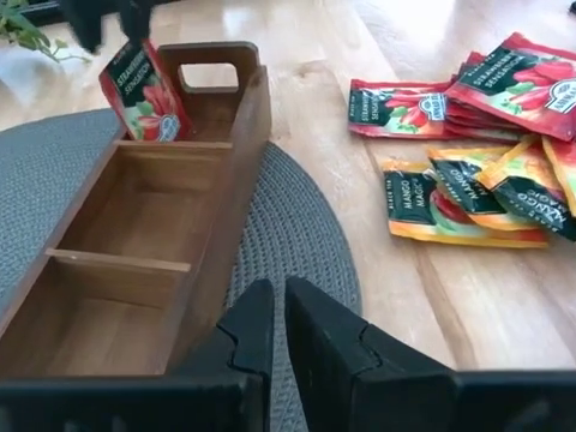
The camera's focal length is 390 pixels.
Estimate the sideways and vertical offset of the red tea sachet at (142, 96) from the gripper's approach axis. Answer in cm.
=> Left 6.8 cm / up 4.6 cm.
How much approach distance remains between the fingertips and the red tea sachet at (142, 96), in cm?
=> 14.7 cm.
